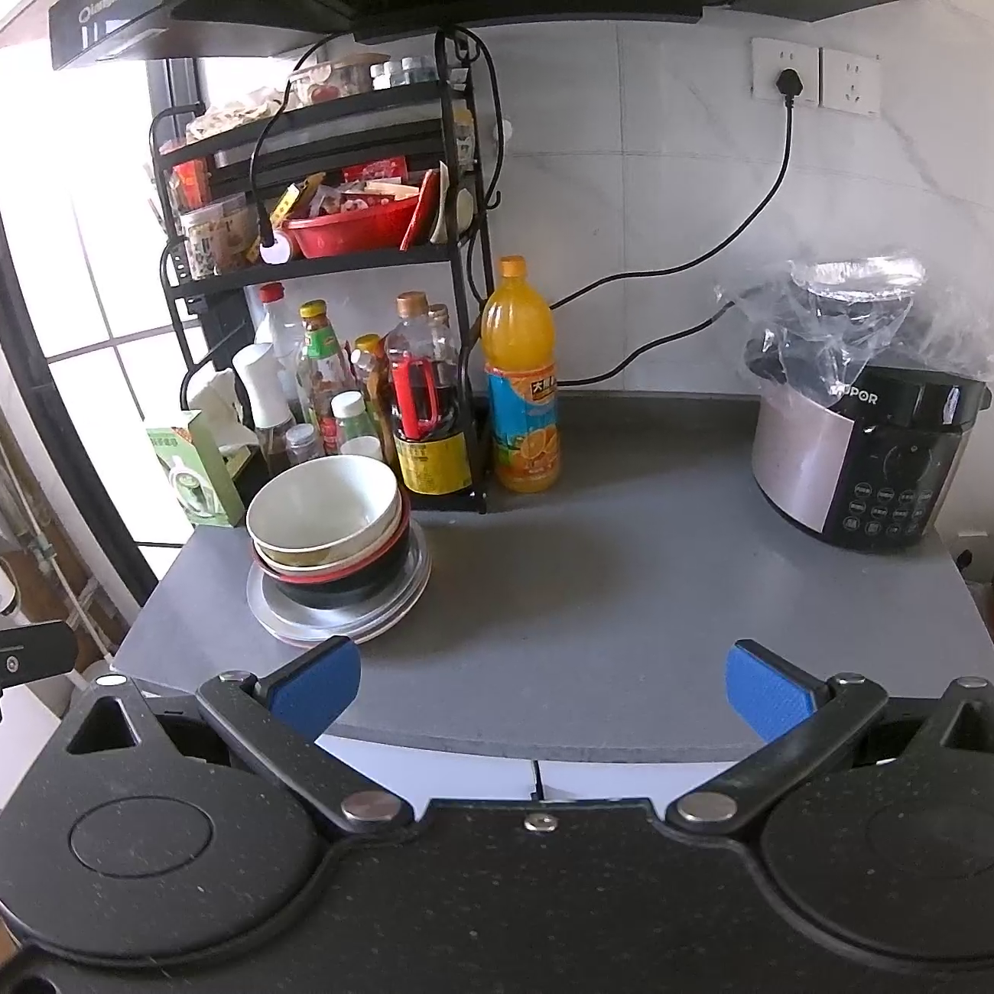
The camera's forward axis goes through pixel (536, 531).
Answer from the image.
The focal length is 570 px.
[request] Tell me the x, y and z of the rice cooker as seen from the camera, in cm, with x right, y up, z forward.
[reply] 31.2, 5.2, 47.2
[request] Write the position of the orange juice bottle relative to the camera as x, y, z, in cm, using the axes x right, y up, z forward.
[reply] -2.0, 13.3, 59.6
